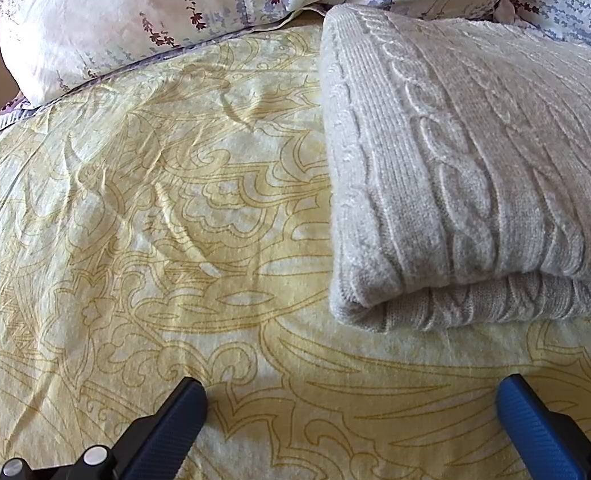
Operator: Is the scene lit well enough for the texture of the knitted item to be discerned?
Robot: Yes, the lighting is sufficient for the knitted texture to be seen clearly.
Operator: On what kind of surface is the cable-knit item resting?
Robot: A yellow patterned fabric
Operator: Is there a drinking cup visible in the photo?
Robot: No, there is no drinking cup visible in the photo.
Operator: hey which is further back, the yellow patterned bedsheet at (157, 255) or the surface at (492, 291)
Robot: yellow patterned bedsheet at (157, 255)
